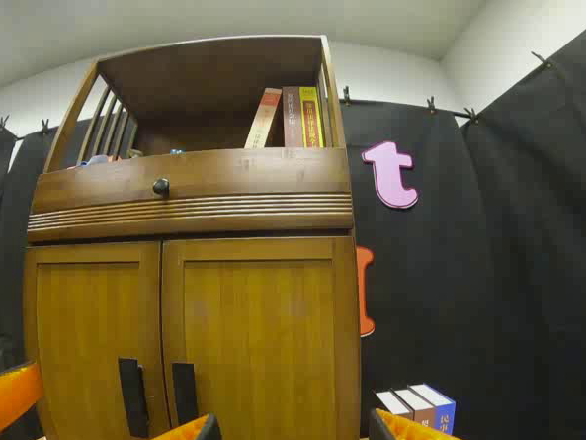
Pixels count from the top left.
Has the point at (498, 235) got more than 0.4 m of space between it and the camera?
Yes.
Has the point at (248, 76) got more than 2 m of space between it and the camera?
No.
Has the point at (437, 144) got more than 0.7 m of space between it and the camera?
Yes.
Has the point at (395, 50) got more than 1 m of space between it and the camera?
Yes.
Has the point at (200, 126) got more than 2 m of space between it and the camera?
No.
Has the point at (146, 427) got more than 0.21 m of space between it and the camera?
Yes.
